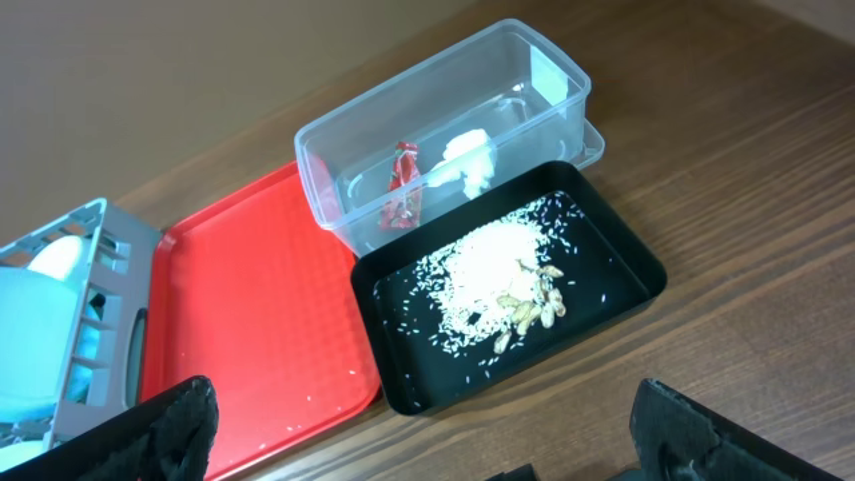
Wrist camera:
### What distance separates the black tray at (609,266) from the camera? A rough figure will do.
42 centimeters

### how much further does the gripper need to advance to be level with the small red wrapper
A rough figure will do.
35 centimeters

### Which way, and how far, should the hand shift sideways to be centered on the black tray? A rough figure will do.
18 centimeters to the right

